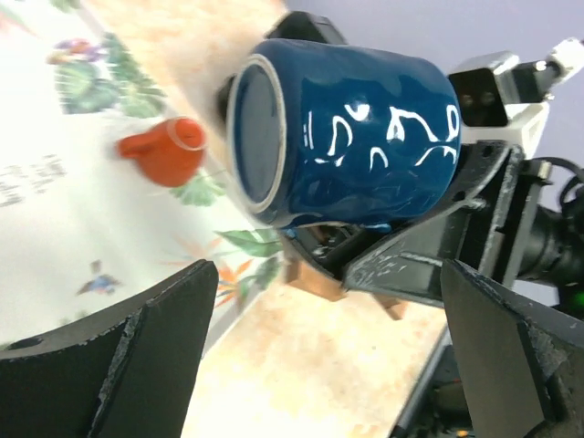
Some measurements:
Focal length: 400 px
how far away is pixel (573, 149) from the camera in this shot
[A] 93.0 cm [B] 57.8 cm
B
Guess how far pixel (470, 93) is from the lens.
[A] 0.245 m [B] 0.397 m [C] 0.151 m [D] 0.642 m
A
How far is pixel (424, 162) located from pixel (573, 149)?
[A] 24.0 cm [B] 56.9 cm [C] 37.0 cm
B
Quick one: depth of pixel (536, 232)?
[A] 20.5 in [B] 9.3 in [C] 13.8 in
B
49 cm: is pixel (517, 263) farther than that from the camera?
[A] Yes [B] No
B
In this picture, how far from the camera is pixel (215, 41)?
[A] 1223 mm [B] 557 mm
B
